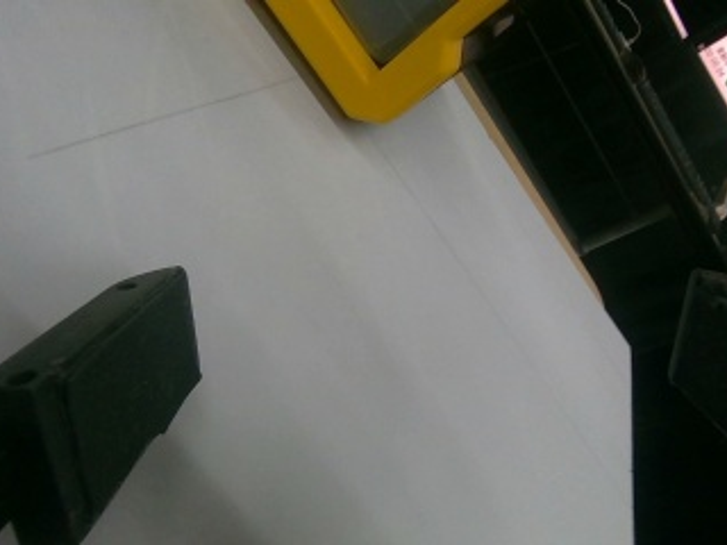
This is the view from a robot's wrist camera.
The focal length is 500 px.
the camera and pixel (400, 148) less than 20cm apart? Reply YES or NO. NO
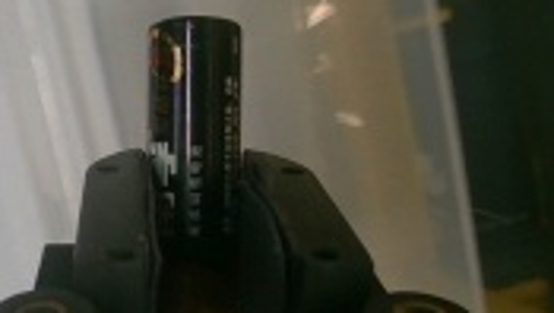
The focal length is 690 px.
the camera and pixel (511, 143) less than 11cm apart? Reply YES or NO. NO
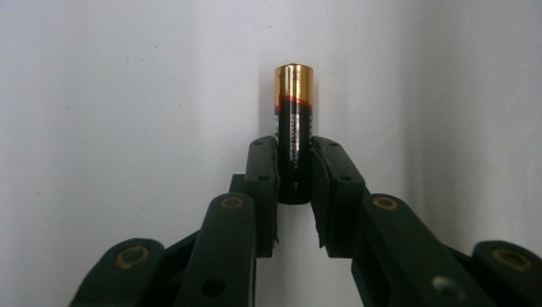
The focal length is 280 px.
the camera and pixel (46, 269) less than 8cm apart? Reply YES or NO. NO
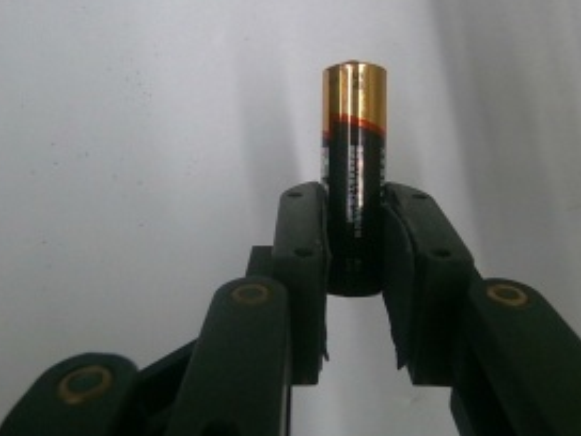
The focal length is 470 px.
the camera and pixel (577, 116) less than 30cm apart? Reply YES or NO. YES
